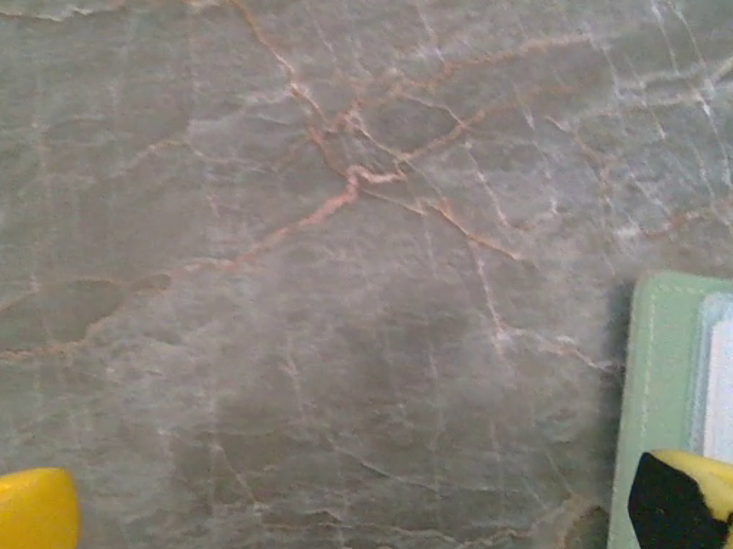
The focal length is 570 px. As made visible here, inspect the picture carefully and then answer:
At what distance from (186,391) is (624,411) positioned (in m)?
0.104

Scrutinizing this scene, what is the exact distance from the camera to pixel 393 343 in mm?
138

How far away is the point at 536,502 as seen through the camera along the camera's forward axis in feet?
0.429

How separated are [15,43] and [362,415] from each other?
0.142 m

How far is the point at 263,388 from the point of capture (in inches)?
5.45

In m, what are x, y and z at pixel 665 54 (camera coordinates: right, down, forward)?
(0.075, -0.055, 0.144)

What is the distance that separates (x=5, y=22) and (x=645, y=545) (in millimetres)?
200

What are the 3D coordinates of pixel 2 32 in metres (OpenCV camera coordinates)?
(-0.105, -0.070, 0.157)

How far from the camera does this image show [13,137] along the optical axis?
0.500ft

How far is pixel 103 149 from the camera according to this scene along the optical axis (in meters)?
0.150

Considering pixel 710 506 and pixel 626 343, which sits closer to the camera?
pixel 710 506

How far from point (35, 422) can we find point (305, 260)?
8.1 centimetres

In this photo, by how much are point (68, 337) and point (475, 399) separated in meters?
0.104

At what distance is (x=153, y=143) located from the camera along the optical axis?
0.149 metres

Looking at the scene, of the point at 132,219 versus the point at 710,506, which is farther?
the point at 132,219

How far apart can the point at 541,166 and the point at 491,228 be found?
2.0 centimetres

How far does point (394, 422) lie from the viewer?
0.444 feet

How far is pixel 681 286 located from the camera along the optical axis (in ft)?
0.444

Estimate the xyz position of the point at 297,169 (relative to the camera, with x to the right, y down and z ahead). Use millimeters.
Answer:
(-18, -27, 146)

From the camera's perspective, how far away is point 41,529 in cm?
8.3
